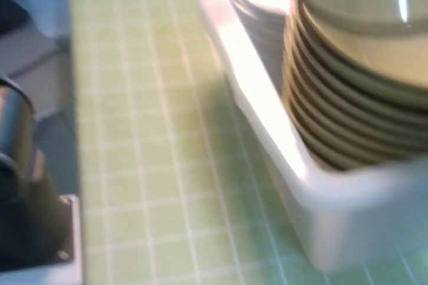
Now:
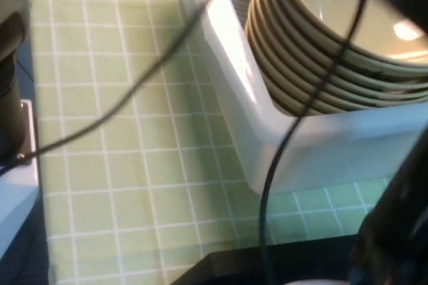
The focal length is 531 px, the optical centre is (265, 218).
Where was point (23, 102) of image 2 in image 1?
[68, 197]
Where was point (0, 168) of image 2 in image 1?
[43, 268]
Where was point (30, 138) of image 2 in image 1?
[73, 235]
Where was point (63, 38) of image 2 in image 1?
[109, 130]
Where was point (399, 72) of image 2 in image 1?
out of view
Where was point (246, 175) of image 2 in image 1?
[305, 249]
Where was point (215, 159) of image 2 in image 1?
[269, 236]
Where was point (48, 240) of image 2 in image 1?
out of view
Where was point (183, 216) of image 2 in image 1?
out of view
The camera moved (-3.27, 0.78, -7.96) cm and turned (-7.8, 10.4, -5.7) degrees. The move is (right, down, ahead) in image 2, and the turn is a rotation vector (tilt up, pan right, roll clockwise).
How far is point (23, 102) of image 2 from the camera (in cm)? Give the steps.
Same point in image 1: (68, 197)
Lens distortion: small
Without the rotation = (68, 197) rotated by (7.8, -10.4, 5.7) degrees = (-49, 91)
Disparity in x = -49 − 23 = -72 px
Pixels from centre = -49 − 265 = -314 px
Depth = (focal length × move right − pixels from centre × move ahead) / disparity = (531 × (-3.27) − (-314) × (-7.96)) / (-72) = (-1736.37 − 2499.44) / (-72) = -4235.81 / (-72) = 58.8 cm
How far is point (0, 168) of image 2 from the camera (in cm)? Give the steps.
Same point in image 1: (43, 268)
Lens distortion: small
Without the rotation = (43, 268) rotated by (7.8, -10.4, 5.7) degrees = (-81, 167)
Disparity in x = -81 − 0 = -81 px
Pixels from centre = -81 − 265 = -346 px
Depth = (focal length × move right − pixels from centre × move ahead) / disparity = (531 × (-3.27) − (-346) × (-7.96)) / (-81) = (-1736.37 − 2754.16) / (-81) = -4490.53 / (-81) = 55.4 cm
